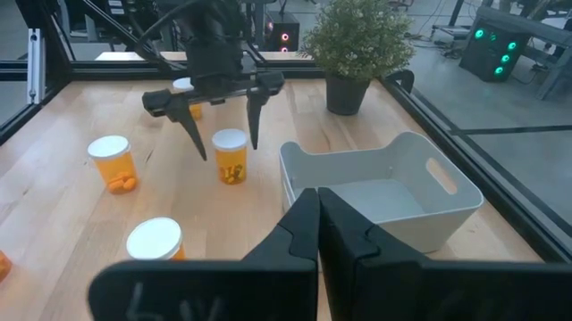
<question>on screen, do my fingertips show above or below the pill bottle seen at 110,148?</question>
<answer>Below.</answer>
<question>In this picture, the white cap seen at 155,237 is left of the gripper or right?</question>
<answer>Left.</answer>
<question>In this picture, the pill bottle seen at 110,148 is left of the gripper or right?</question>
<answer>Left.</answer>
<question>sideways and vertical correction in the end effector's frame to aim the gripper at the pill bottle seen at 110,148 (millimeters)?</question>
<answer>224 millimeters left, 54 millimeters down.</answer>
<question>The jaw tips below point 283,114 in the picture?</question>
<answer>Yes.</answer>
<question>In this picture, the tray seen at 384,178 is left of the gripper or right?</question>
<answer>Right.</answer>
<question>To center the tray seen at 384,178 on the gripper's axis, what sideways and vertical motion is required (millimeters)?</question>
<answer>136 millimeters right, 117 millimeters down.</answer>
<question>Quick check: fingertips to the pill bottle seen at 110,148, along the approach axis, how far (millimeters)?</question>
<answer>239 millimeters.</answer>
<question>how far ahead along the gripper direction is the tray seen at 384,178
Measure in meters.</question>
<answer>0.288 meters.</answer>
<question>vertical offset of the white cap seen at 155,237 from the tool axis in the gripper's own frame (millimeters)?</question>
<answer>97 millimeters down.</answer>
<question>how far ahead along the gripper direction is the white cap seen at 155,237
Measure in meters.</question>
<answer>0.118 meters.</answer>
